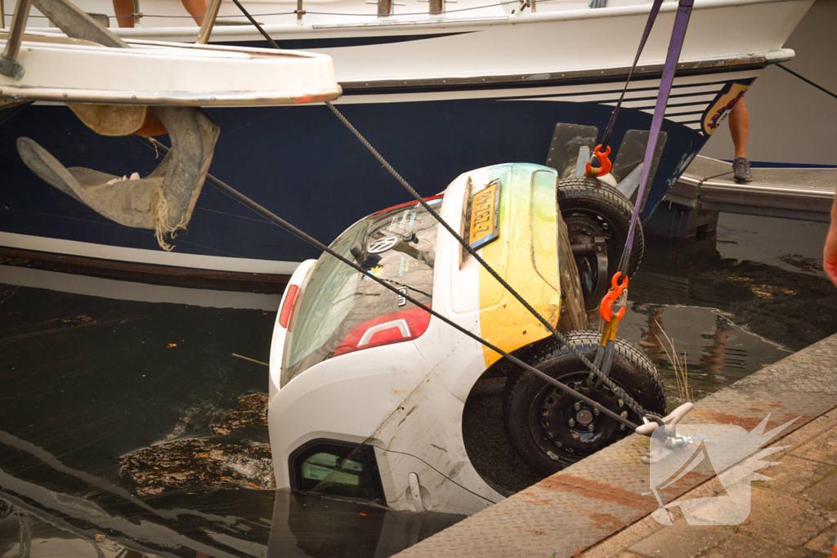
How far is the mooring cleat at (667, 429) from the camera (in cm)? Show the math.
Endpoints: (635, 432), (693, 404)
Real size ≈ 24.3 cm
Size in pixels = √((693 − 635)² + (432 − 404)²) = 64 px
Focal length ≈ 640 px
Distance from the camera = focal length × real size / size in pixels = 640 × 24.3 / 64 = 243.0 cm
